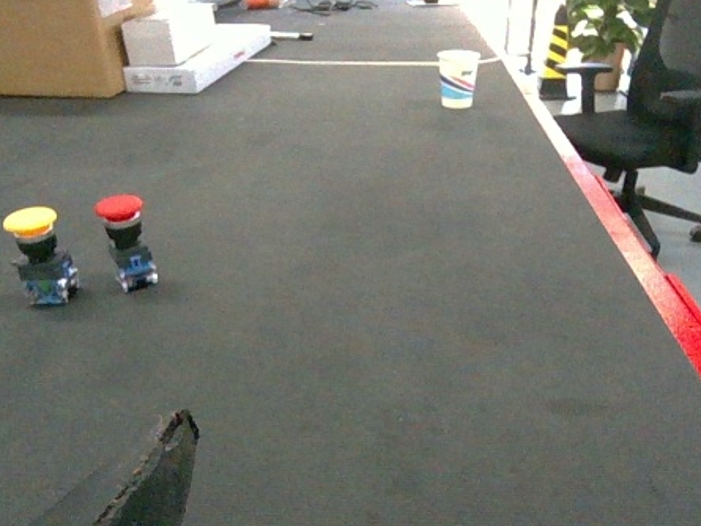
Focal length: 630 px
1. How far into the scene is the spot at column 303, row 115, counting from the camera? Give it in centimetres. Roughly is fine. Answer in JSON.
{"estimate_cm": 108}
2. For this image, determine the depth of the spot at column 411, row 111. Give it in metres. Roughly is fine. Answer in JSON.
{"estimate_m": 1.09}
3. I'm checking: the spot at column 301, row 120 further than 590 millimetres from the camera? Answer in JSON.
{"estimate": true}
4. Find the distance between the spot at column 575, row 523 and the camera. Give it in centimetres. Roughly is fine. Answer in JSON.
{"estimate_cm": 34}
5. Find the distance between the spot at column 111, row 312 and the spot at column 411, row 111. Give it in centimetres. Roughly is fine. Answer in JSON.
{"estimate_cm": 70}
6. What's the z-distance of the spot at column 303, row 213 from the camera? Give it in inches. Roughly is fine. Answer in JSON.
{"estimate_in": 29}
